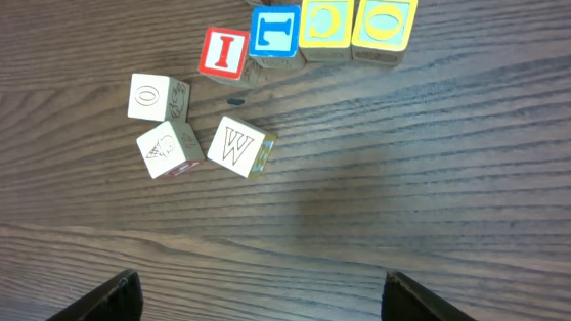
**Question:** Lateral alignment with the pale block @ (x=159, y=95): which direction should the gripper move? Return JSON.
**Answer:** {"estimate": "left"}

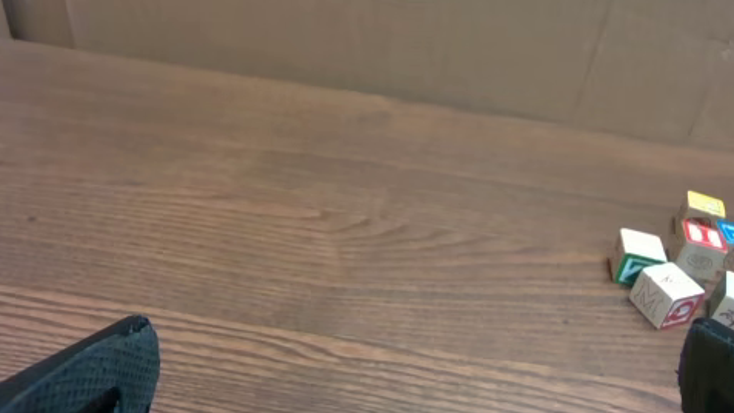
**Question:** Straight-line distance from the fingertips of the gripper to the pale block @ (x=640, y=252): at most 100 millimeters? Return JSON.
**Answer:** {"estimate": false}

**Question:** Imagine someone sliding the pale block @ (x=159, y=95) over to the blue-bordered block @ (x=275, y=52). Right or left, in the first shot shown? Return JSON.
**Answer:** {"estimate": "right"}

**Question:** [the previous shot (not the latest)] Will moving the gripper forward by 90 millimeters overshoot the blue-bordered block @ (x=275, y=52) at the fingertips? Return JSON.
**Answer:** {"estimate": false}

